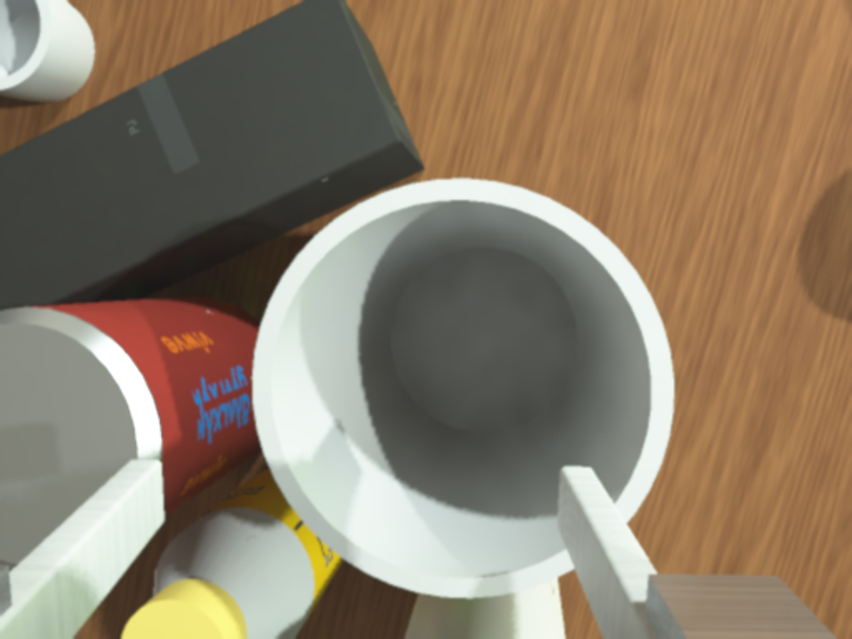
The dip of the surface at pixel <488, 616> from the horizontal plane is 90°.
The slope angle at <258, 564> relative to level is 62°.
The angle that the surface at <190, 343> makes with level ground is 90°.
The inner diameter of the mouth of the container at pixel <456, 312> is 0.084 m.
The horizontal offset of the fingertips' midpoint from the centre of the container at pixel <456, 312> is 0.023 m.
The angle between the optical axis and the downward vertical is 8°.
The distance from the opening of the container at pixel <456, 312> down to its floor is 0.123 m.
